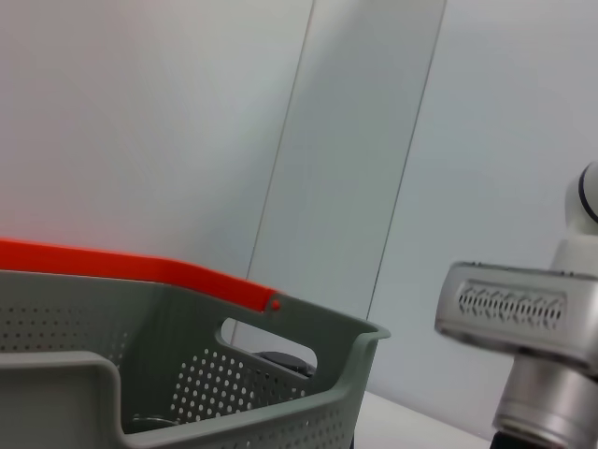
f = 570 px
I want the one farther from the camera, the spot at column 501, row 236 or the spot at column 49, row 136.
Answer:
The spot at column 501, row 236
I want the one farther from the camera, the spot at column 28, row 21 or the spot at column 447, row 99.
Answer:
The spot at column 447, row 99
I want the one farther from the camera, the spot at column 332, row 177 or the spot at column 138, row 311.
Answer:
The spot at column 332, row 177
What is the distance between the camera and the spot at column 332, row 326?
Answer:
~46.9 cm
